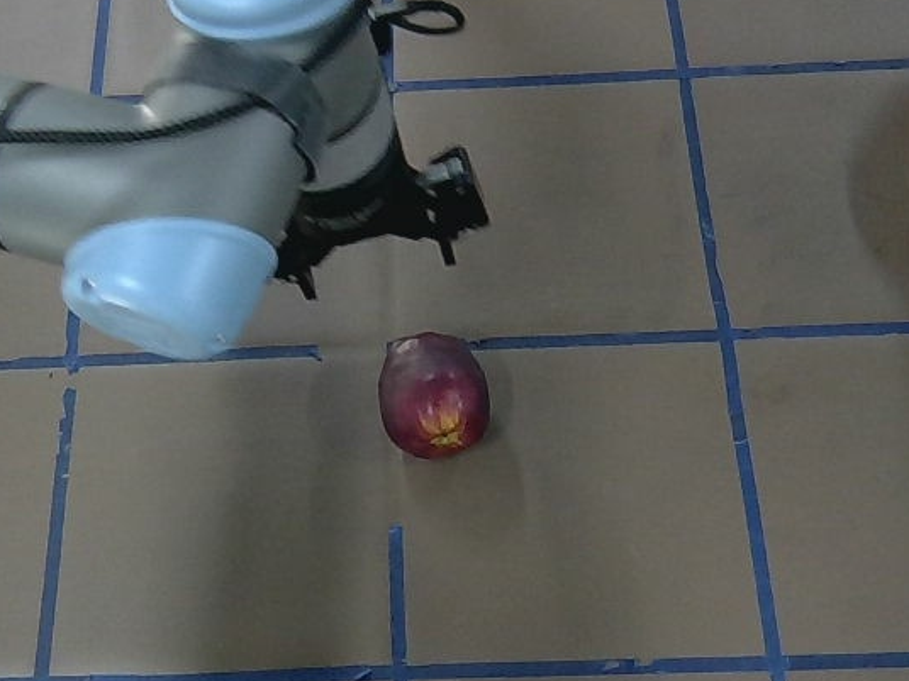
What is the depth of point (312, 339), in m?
0.894
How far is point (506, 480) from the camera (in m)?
0.836
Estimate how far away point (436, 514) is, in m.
0.830
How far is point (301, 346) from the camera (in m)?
0.892
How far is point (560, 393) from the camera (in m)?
0.863
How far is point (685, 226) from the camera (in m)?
0.911
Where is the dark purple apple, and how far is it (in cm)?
(434, 397), 79.0 cm
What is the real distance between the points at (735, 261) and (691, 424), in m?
0.142
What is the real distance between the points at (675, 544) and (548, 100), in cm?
37.9
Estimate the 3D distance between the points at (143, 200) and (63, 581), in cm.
44.5
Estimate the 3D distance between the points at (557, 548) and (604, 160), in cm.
32.2
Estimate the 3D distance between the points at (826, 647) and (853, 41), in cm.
50.5
